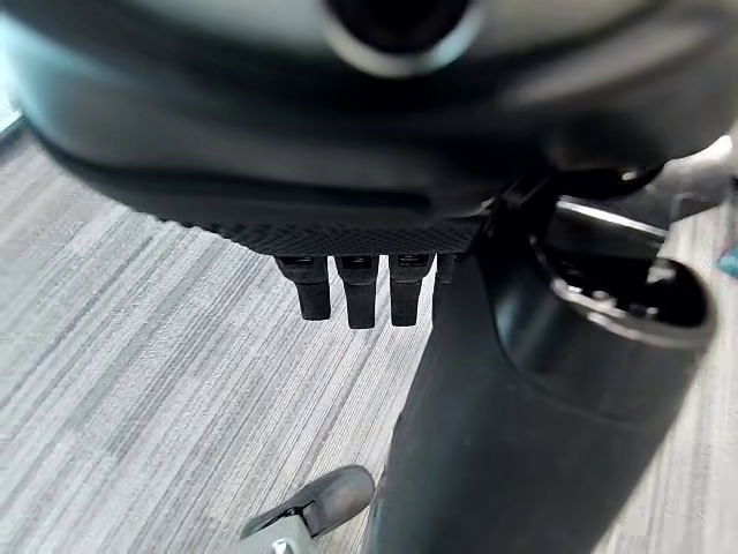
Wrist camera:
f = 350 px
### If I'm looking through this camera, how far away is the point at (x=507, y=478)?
Around 67mm

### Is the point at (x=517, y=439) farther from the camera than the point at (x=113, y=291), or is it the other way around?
The point at (x=113, y=291)

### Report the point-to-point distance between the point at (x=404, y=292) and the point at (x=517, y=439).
Around 88mm

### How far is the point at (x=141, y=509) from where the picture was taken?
Around 518mm

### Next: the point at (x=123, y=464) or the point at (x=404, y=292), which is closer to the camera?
The point at (x=404, y=292)

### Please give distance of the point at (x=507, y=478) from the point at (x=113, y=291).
Around 734mm

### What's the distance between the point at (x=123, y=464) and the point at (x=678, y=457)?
Around 945mm

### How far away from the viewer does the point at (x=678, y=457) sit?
Around 641mm

